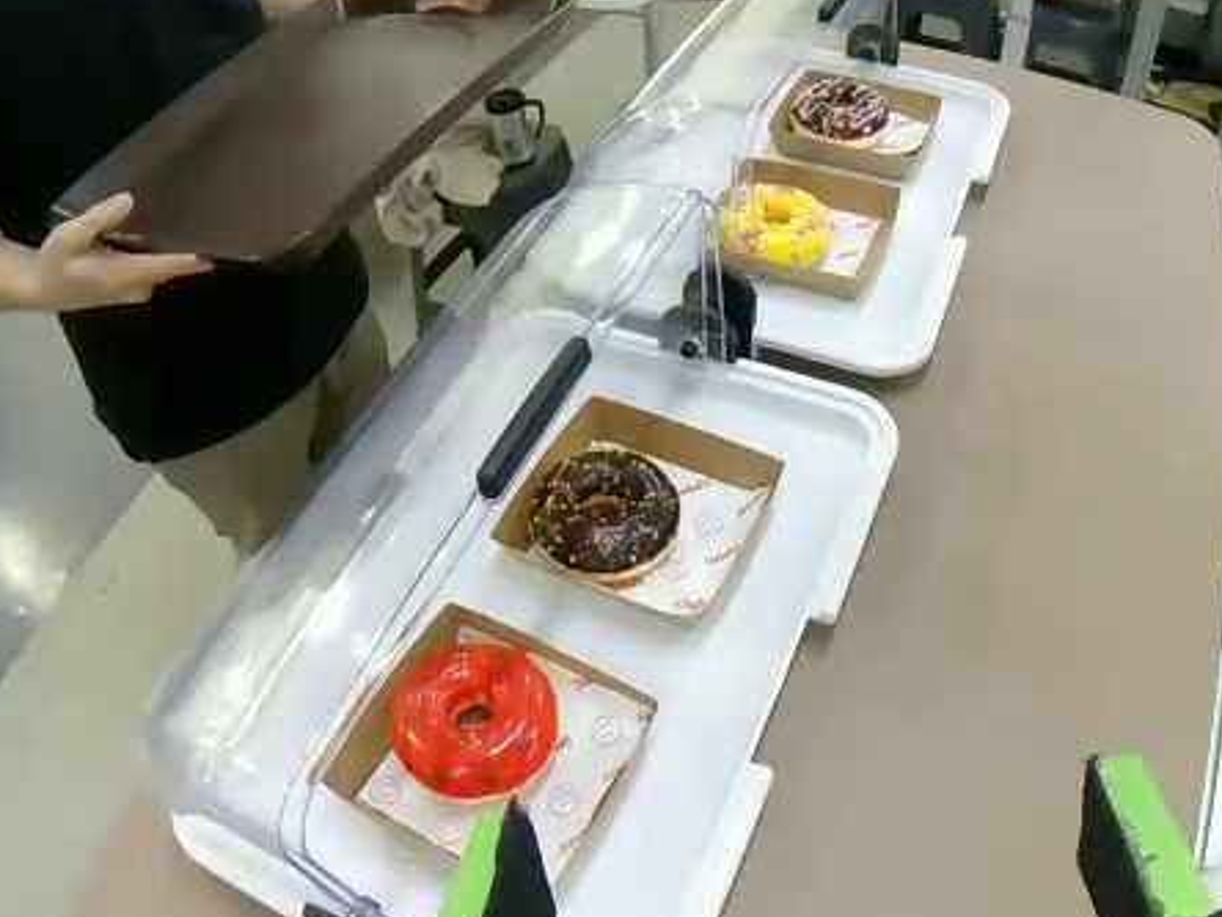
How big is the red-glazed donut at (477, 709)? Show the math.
Real size ≈ 8.9 cm
Edges: (394, 721), (557, 721)
Size in the image = 557 − 394 = 163 px
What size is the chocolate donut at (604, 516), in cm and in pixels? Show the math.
Real size ≈ 9.2 cm
Edges: (543, 481), (671, 545)
Size in the image = √((671 − 543)² + (545 − 481)²) = 143 px
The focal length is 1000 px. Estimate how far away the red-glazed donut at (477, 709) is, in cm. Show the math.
Depth = focal length × real size ÷ size in the image = 1000 × 8.9 ÷ 163 = 54.6 cm
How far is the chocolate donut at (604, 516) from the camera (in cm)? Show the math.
Depth = focal length × real size ÷ size in the image = 1000 × 9.2 ÷ 143 = 64.3 cm
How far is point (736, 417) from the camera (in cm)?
67.5
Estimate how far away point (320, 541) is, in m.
0.424
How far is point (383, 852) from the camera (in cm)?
49.0
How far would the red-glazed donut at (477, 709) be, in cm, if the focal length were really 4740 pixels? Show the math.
Depth = focal length × real size ÷ size in the image = 4740 × 8.9 ÷ 163 = 258.8 cm
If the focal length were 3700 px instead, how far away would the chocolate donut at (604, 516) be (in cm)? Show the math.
Depth = focal length × real size ÷ size in the image = 3700 × 9.2 ÷ 143 = 238.0 cm
